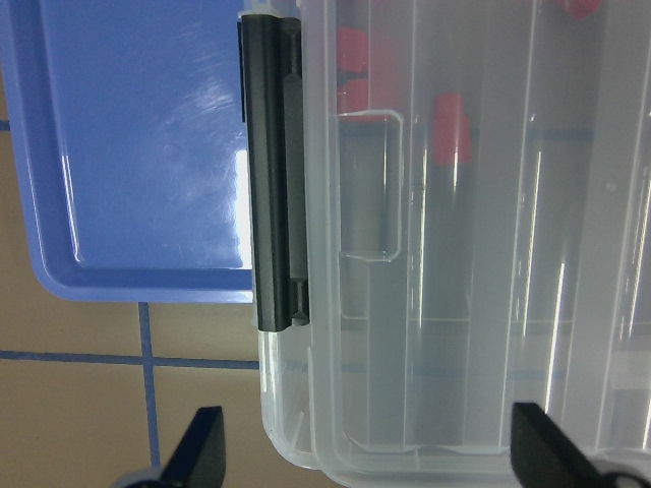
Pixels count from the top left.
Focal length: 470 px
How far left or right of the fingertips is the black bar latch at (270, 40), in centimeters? 4.3 centimeters left
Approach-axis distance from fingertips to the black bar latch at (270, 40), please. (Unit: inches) 3.9 inches
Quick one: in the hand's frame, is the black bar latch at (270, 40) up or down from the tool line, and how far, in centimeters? 15.3 centimeters up
